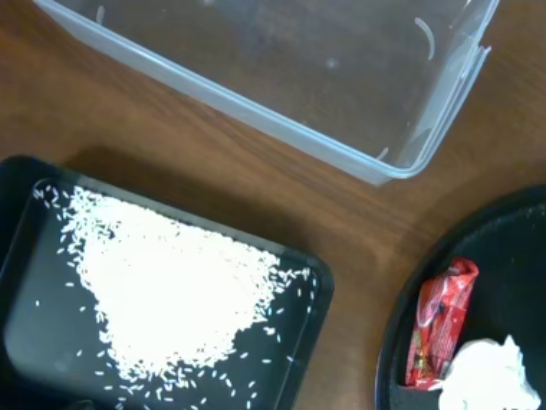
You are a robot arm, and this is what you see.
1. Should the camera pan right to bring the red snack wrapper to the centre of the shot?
yes
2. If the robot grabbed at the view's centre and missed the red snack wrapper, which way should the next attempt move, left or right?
right
